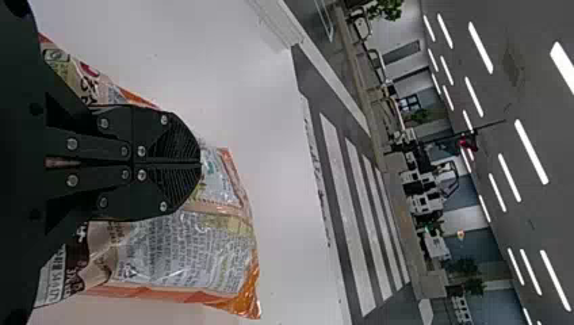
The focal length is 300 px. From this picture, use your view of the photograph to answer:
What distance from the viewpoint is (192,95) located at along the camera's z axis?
0.343 m

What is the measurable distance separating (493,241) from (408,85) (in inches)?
321.64

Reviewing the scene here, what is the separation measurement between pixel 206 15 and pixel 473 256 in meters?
15.253

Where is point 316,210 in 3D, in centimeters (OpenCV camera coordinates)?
(4.5, 9.2, 54.7)

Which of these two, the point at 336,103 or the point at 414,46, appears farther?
the point at 414,46

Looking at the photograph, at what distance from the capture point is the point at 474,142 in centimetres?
589.6

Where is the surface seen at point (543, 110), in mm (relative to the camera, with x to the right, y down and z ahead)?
(3751, -758, 4339)

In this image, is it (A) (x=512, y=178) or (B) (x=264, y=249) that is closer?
(B) (x=264, y=249)

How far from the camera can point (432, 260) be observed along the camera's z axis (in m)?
8.502

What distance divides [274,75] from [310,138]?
2.434m

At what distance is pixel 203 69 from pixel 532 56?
5389 mm

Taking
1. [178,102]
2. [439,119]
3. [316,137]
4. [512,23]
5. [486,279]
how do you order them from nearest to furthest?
[178,102] < [316,137] < [512,23] < [486,279] < [439,119]

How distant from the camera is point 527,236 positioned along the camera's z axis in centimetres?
745.0

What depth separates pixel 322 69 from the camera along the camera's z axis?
4.416 metres

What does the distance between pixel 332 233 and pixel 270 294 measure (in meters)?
2.462

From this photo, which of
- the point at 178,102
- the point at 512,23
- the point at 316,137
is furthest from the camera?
the point at 512,23

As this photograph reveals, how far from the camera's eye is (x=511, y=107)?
5618 mm

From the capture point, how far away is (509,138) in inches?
248.10

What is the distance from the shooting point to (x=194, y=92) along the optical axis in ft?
1.134

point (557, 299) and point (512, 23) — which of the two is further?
point (557, 299)

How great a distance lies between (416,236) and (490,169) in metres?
4.098

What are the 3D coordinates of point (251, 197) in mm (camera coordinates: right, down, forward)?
(-52, 46, 378)

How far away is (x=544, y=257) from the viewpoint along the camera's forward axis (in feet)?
21.647
